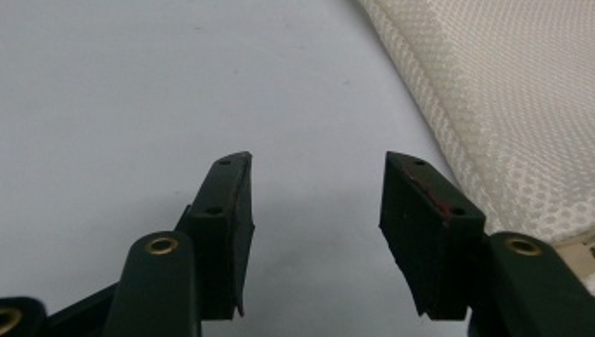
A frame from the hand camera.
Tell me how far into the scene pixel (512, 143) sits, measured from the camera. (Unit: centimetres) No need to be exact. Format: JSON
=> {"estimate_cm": 17}
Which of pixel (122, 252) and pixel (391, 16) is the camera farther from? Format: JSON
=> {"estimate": "pixel (391, 16)"}
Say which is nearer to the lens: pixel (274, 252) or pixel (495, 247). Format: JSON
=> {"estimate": "pixel (495, 247)"}
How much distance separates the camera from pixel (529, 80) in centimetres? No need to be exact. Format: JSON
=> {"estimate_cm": 21}
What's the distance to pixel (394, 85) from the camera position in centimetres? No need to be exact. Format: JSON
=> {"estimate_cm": 19}
